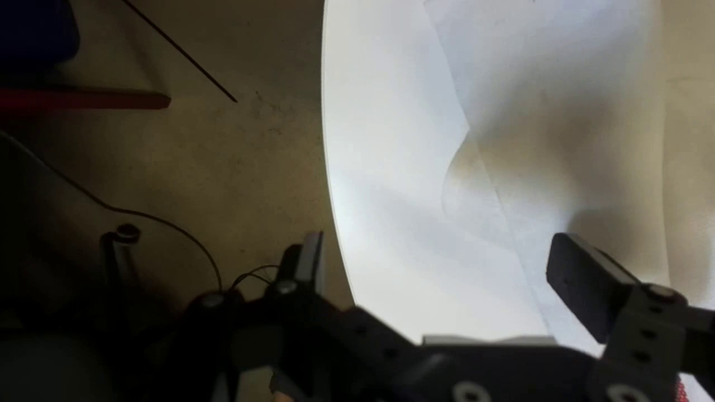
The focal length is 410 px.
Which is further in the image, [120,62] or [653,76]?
[120,62]

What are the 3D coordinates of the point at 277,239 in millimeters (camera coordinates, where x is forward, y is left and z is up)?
(1226, 239, -115)

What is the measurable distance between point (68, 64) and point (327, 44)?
1.404m

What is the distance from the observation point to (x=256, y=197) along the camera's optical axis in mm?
1208

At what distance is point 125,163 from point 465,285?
1350 mm

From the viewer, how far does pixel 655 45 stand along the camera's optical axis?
0.647 ft

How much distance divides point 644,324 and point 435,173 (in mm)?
162

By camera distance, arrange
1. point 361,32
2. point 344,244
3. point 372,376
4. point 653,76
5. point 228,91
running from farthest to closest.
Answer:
point 228,91 > point 344,244 > point 361,32 > point 653,76 > point 372,376

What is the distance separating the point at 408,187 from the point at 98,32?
4.433 feet

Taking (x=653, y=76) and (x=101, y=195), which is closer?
(x=653, y=76)

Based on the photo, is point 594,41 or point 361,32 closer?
point 594,41

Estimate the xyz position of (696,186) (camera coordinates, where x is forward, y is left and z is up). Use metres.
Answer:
(0.202, -0.167, 0.007)

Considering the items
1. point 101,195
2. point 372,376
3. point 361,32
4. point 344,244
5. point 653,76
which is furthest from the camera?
point 101,195

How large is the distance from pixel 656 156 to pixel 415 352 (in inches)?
7.38

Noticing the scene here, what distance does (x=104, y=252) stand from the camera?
1.304m

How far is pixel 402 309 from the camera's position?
28.1 cm

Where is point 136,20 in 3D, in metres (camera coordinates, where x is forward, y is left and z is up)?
(1.172, 0.630, 0.515)

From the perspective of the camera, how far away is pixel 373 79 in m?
0.246

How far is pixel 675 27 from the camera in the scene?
0.194m

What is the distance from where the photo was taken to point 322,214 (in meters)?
1.161

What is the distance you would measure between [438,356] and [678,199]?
19.4 cm

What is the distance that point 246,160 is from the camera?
118.5cm

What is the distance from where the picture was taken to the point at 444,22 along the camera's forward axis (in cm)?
22.5
